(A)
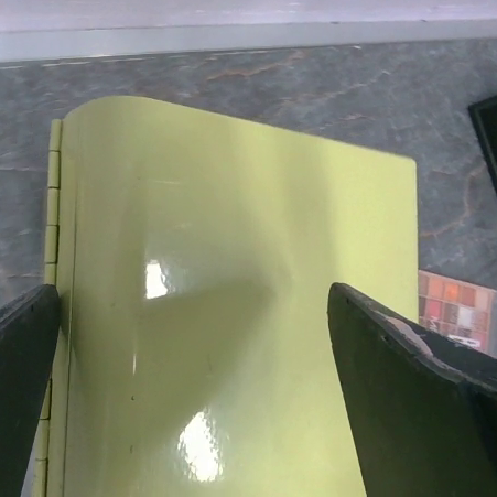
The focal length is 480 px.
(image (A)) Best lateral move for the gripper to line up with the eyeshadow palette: right.
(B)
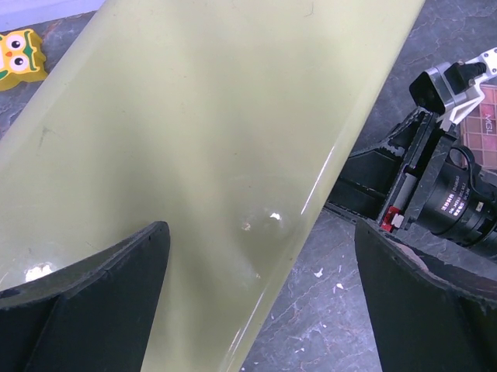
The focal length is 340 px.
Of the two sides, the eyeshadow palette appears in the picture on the right.
